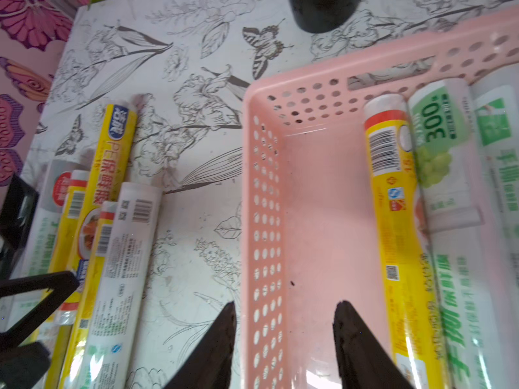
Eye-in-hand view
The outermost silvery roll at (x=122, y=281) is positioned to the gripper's left.
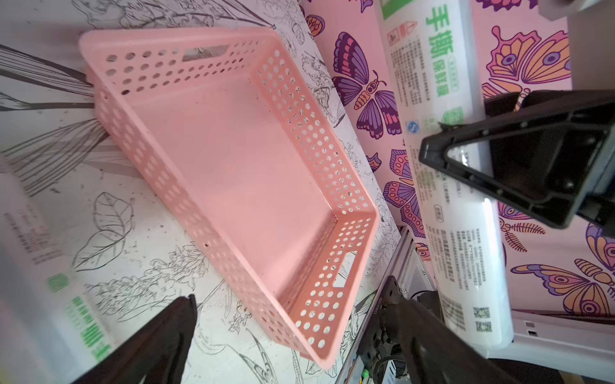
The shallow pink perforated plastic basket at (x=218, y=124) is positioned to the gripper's left.
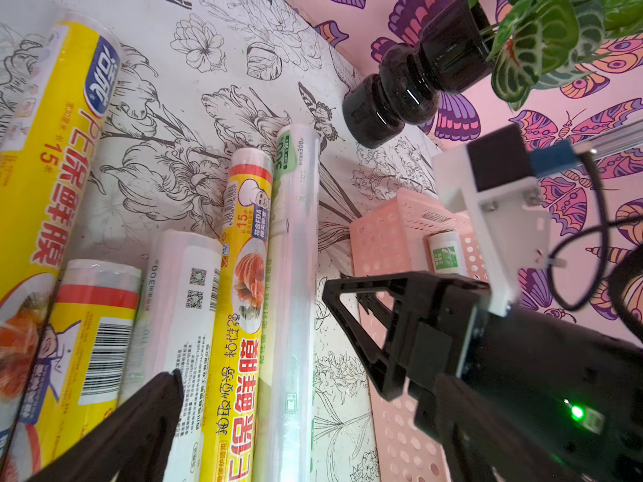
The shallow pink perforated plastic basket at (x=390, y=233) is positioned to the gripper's right.
